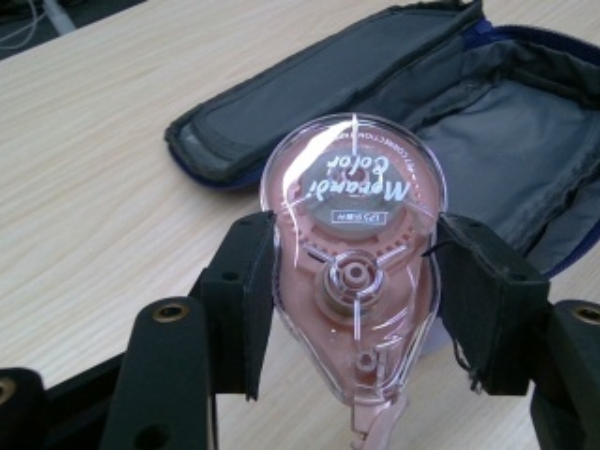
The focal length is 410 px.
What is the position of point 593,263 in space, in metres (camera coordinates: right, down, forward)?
(0.152, 0.020, 0.201)

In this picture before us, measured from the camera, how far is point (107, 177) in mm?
273

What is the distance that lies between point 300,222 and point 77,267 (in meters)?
0.18

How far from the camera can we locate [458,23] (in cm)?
25.4

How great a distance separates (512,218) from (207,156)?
0.561 feet

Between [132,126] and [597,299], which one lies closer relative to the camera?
[597,299]

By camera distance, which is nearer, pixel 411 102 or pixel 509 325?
pixel 509 325

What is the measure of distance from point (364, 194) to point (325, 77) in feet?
0.61

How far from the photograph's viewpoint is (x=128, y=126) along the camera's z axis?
0.30 meters

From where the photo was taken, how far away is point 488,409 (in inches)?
6.63

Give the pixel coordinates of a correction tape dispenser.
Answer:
(351,272)

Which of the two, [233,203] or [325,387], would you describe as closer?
[325,387]

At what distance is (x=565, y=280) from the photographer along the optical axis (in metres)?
0.20

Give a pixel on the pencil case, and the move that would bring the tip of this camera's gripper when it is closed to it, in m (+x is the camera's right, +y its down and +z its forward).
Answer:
(525, 141), offset (0.122, -0.058, 0.127)

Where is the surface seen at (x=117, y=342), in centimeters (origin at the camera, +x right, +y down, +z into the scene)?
(-9.0, 5.8, 20.4)

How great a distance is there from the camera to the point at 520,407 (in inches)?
6.60

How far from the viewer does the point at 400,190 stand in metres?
0.10

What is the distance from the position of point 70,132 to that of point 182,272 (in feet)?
0.53

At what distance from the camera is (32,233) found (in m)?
0.25
